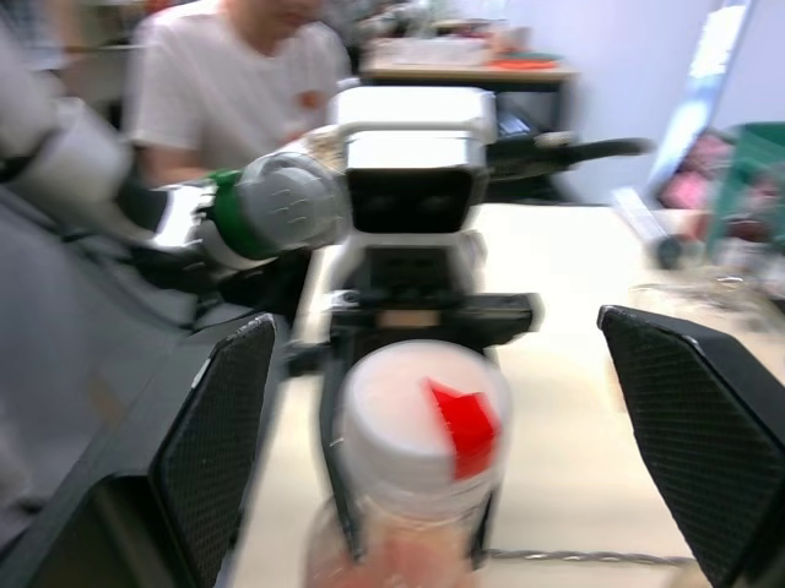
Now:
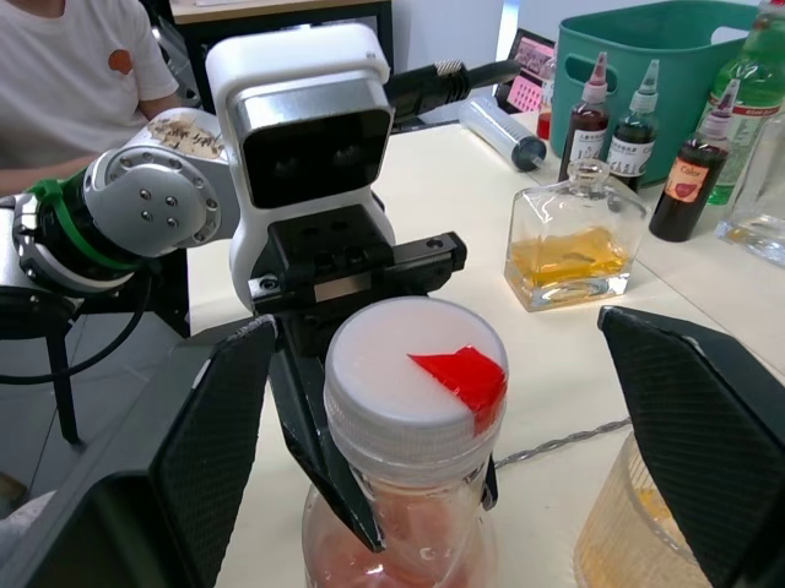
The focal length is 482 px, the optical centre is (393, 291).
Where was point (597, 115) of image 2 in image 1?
[764, 227]
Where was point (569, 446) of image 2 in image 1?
[631, 566]
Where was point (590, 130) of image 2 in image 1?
[752, 240]
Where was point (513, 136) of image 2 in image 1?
[665, 231]
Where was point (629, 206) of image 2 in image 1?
[773, 329]
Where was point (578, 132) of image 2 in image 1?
[736, 240]
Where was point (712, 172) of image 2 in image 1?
out of view
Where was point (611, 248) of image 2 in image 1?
hidden
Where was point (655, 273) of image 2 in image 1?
out of view
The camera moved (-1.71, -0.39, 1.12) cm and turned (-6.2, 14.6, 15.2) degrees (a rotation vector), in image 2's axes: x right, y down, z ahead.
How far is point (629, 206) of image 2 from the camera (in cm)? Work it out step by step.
Same point in image 1: (773, 329)
Lens distortion: too large to triangulate
Depth by eye ≈ 37.1 cm
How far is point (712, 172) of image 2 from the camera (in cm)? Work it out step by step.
Same point in image 1: out of view, so can't triangulate
Depth by eye ≈ 41.3 cm
